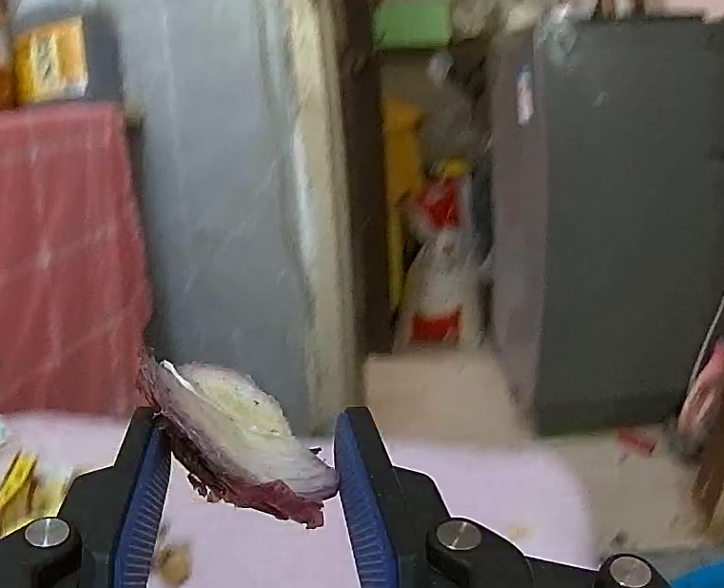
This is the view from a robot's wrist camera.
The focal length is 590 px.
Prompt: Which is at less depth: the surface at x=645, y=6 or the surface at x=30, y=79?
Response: That's the surface at x=30, y=79.

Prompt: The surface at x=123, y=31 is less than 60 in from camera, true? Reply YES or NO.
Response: YES.

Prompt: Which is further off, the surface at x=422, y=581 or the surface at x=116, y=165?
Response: I'd go with the surface at x=116, y=165.

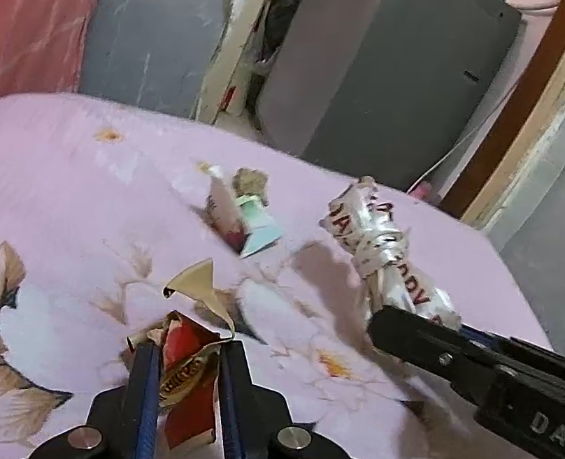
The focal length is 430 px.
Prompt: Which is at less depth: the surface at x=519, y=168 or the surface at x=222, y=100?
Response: That's the surface at x=222, y=100.

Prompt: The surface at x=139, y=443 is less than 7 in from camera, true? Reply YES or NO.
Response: YES.

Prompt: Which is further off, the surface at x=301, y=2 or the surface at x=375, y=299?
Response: I'd go with the surface at x=301, y=2.

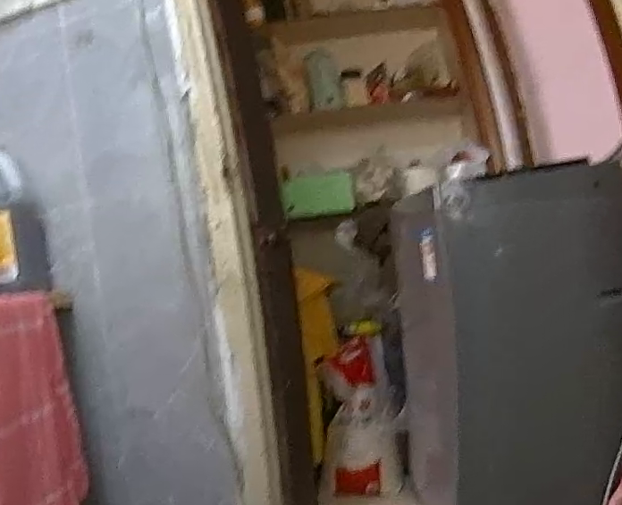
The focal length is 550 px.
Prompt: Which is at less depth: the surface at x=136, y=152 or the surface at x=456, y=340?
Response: That's the surface at x=136, y=152.

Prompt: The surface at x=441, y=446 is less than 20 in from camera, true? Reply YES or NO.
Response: NO.

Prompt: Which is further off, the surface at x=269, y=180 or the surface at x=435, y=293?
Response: I'd go with the surface at x=269, y=180.

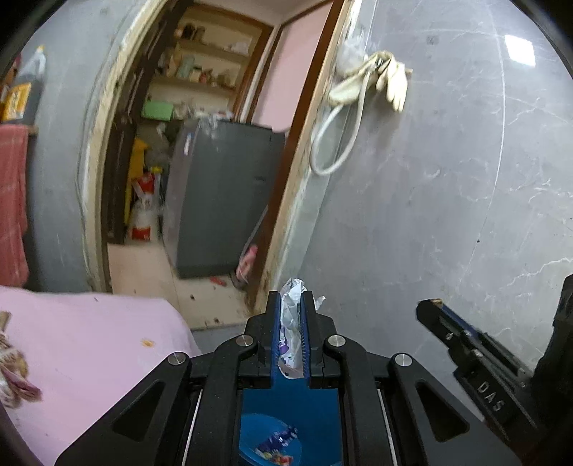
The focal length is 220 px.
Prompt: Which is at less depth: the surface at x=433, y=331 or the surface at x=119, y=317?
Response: That's the surface at x=433, y=331.

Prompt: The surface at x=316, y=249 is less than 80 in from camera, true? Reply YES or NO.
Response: YES.

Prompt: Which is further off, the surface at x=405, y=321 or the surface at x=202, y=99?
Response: I'd go with the surface at x=202, y=99.

